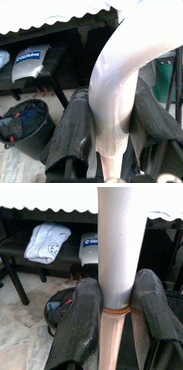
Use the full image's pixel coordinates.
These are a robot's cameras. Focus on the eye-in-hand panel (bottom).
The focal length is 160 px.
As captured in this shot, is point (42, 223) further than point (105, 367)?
Yes

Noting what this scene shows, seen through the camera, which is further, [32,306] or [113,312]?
[32,306]

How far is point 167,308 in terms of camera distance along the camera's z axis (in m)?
0.069

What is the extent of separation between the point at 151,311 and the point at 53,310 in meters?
0.747

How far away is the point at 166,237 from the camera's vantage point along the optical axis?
0.869 m

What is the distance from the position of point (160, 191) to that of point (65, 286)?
0.950 m

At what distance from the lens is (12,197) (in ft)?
2.405

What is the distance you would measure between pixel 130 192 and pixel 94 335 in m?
0.056

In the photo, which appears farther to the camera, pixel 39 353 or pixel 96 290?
pixel 39 353

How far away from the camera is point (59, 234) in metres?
0.819

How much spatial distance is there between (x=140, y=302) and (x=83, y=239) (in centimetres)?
77.1

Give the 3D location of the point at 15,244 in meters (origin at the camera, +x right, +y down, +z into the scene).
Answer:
(-0.411, -0.187, 0.906)

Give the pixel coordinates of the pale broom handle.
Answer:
(117, 242)

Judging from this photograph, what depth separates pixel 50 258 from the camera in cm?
76.1

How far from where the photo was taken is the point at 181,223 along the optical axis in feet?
1.960

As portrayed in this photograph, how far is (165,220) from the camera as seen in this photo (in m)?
0.608

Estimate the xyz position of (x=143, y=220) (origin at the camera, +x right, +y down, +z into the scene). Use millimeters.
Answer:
(22, -25, 68)

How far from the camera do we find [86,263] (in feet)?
2.329
